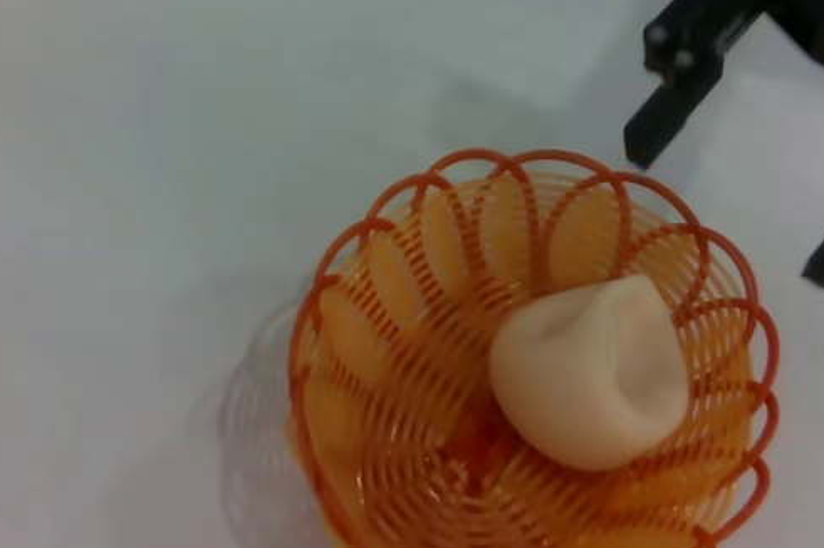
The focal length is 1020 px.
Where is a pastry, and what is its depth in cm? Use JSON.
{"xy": [591, 372], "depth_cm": 30.6}
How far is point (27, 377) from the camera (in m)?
0.32
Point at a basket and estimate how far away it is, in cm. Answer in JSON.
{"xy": [385, 406], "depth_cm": 32.1}
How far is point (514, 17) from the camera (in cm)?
50.8
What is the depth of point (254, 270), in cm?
36.2
